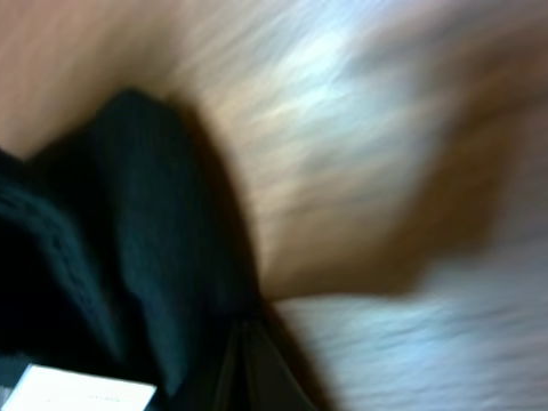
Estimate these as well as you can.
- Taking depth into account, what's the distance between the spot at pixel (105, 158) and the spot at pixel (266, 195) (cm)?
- 4.6 cm
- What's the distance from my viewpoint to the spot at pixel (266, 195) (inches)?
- 3.8 in
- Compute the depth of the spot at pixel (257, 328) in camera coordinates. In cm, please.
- 8.7 cm
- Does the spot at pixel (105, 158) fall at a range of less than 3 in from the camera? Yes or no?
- no
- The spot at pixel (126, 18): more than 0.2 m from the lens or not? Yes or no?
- no
